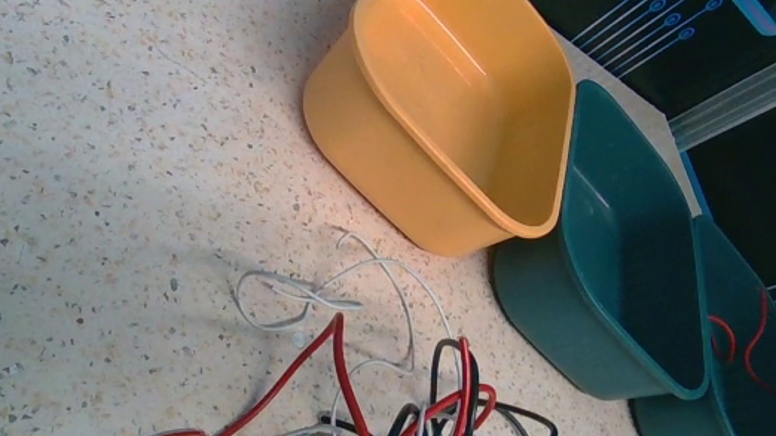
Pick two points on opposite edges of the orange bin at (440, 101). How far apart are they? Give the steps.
True size: about 16.1 cm
Edges: (355, 3), (558, 206)
Apparent size = sqrt((558 - 355)^2 + (206 - 3)^2) = 287 px
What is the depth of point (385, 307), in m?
0.313
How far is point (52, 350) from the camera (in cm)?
20.1
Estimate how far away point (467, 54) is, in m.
0.474
